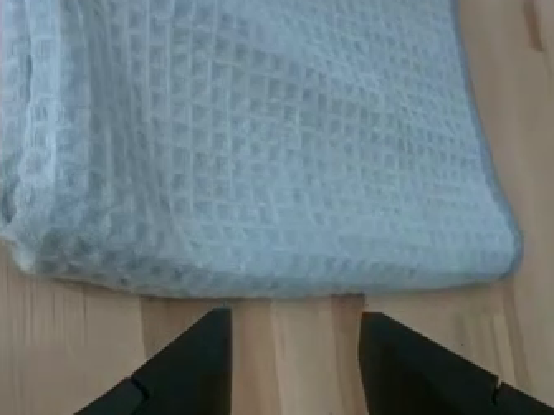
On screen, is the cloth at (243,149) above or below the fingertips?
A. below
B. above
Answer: B
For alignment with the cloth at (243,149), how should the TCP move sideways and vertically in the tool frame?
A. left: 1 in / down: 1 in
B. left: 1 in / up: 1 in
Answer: B
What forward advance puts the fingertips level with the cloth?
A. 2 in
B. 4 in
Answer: B
